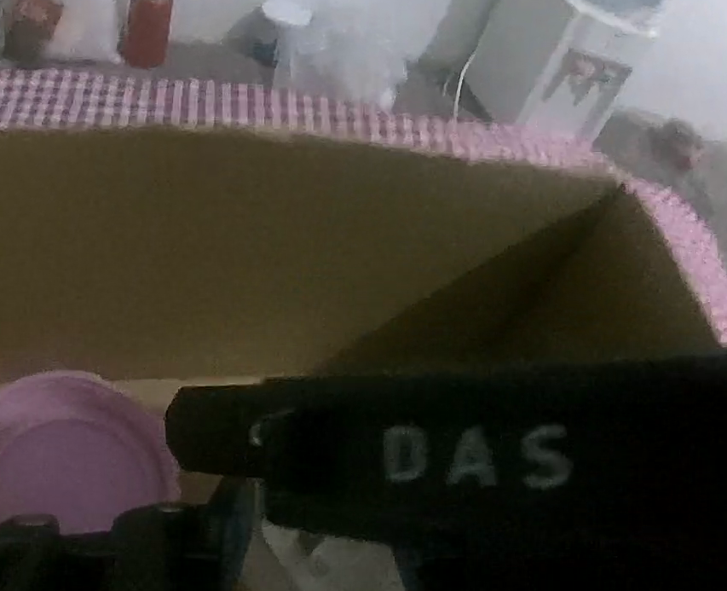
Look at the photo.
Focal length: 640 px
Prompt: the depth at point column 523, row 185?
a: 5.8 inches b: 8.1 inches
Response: b

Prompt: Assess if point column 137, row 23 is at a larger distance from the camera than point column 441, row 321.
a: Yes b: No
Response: a

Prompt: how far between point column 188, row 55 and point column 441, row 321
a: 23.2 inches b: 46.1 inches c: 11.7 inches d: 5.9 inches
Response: b

